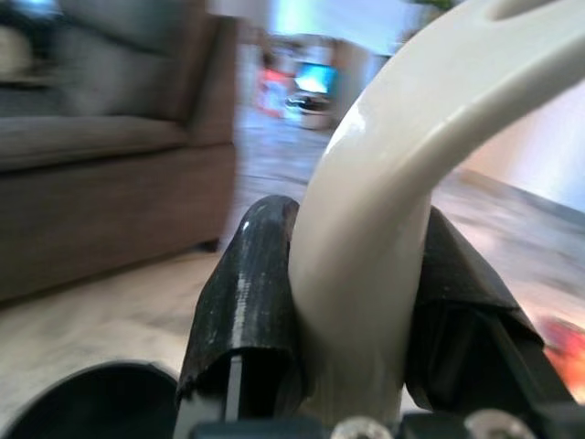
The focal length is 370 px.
Seen from the camera, of the surface at [69, 224] and the surface at [403, 308] the further one is the surface at [69, 224].
The distance between the lens and the surface at [47, 342] is ninety-five centimetres.
Seen from the camera, the surface at [44, 202] lies at a depth of ninety centimetres.
Measured from the camera, the closer of the surface at [27, 278] and the surface at [366, 398] is the surface at [366, 398].
From the lens, the surface at [22, 382] is about eighty-six centimetres away.
The distance from the surface at [47, 342] to the surface at [27, 278] is seventeen centimetres.
